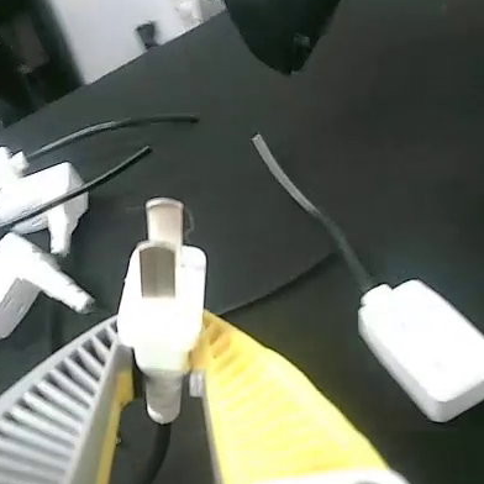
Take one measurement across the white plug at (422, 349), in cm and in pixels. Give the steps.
Actual size ~ 3.4 cm
Opposite edges: (392, 376), (461, 316)
Apparent size = sqrt((461 - 392)**2 + (376 - 316)**2) = 91 px
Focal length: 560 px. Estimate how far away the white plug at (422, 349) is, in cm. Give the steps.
Depth = focal length * actual size / apparent size = 560 * 3.4 / 91 = 20.9 cm
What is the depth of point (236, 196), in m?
0.325
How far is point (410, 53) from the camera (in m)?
0.378
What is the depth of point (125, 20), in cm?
154.6
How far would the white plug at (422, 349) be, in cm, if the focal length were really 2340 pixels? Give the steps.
Depth = focal length * actual size / apparent size = 2340 * 3.4 / 91 = 87.4 cm
